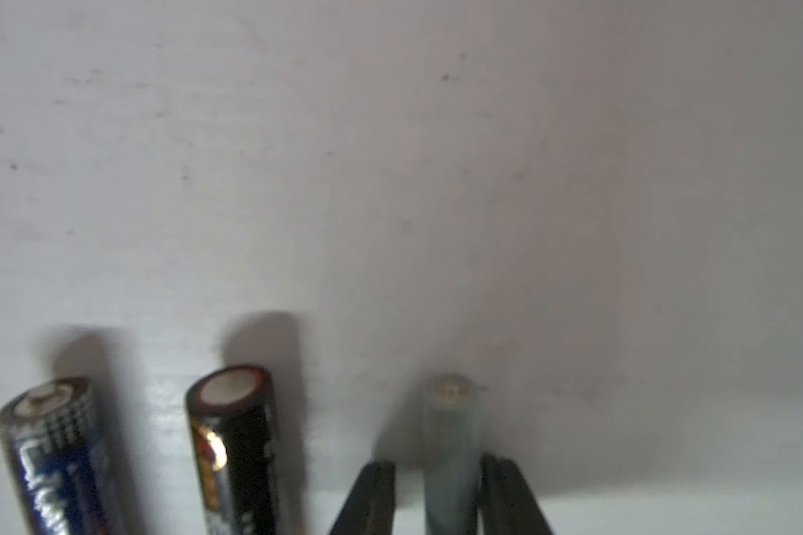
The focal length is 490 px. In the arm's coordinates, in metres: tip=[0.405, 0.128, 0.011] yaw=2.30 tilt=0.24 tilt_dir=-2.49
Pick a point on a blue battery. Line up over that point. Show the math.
Blue battery: at (70, 514)
Spot straight below the gripper: (433, 486)
Gap right in the image ≈ -0.061 m
Gap up in the image ≈ 0.005 m (measured parallel to the ground, though from here the point appears below the landing spot)
Image right, in the arm's axes = (cos(yaw), sin(yaw)) = (cos(2.30), sin(2.30)) = (-0.666, 0.746)
Image up, in the arm's axes = (-sin(yaw), cos(yaw)) = (-0.746, -0.666)
Move = gap right · image right + gap up · image up = -0.061 · (-0.666, 0.746) + 0.005 · (-0.746, -0.666) = (0.037, -0.049) m
Goal = tip + move = (0.405, 0.128) + (0.037, -0.049) = (0.442, 0.079) m
Length of the move = √(0.037² + (-0.049)²) = 0.061 m
Already lined up (within 0.02 m)? 0.061 ≥ 0.02, so no
